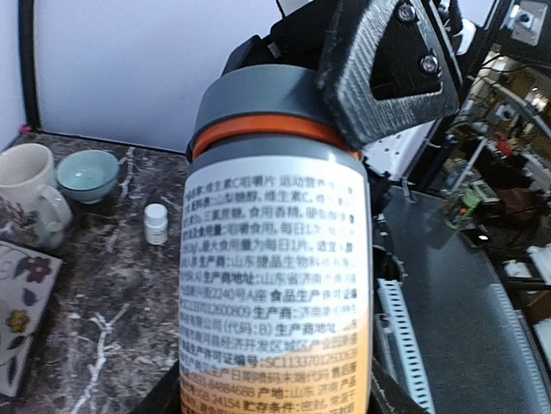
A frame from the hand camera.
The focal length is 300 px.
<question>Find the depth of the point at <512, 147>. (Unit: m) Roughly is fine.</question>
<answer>2.82</answer>
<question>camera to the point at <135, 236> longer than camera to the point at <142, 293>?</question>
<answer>Yep</answer>
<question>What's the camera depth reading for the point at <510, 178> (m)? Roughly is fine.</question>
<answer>2.65</answer>
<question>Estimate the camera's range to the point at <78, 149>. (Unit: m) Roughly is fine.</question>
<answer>0.52</answer>
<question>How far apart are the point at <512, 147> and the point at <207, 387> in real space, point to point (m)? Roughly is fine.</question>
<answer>4.25</answer>
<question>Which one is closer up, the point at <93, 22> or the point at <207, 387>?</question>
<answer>point at <207, 387></answer>
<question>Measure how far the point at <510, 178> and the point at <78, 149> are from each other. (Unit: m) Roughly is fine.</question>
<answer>3.88</answer>
